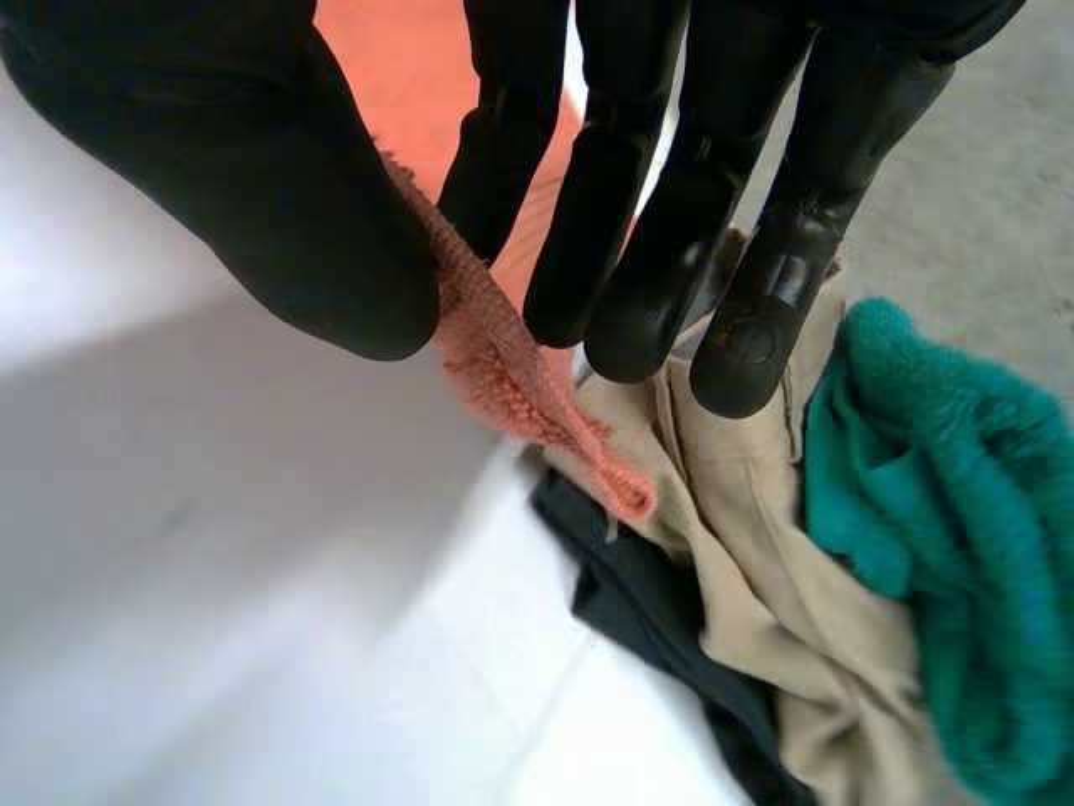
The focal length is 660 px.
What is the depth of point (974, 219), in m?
0.561
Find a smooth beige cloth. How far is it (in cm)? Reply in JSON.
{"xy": [792, 622], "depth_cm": 24.1}
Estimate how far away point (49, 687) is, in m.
0.150
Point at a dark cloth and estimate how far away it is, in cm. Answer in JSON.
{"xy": [635, 596], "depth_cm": 26.9}
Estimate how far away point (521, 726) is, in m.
0.238
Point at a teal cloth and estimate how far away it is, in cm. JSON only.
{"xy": [942, 457], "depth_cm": 20.7}
